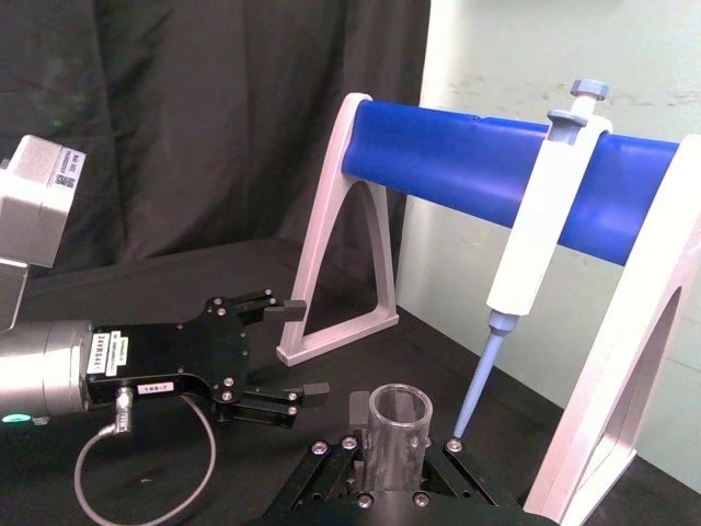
Guess how far the spot at (146, 273) is from the lens.
A. 64.2 cm
B. 108.7 cm
C. 38.0 cm
D. 183.9 cm
=> A.
How far is the spot at (684, 134) from me, looking through this camera?
A. 54.2 cm
B. 112.9 cm
=> A.
Estimate how far from the lens the spot at (112, 124) is.
A. 126.3 cm
B. 58.6 cm
C. 27.2 cm
=> B.
Is the spot at (271, 454) nearer to the point the photo was taken from than the spot at (144, 134)?
A. Yes
B. No
=> A.
Please tell me whether the spot at (406, 27) or the spot at (609, 309) is farther from the camera.
A. the spot at (406, 27)
B. the spot at (609, 309)
=> A.
Find the distance between the spot at (609, 309) and the spot at (146, 273).
A. 192.7 cm
B. 33.8 cm
C. 107.8 cm
D. 60.3 cm
=> D.
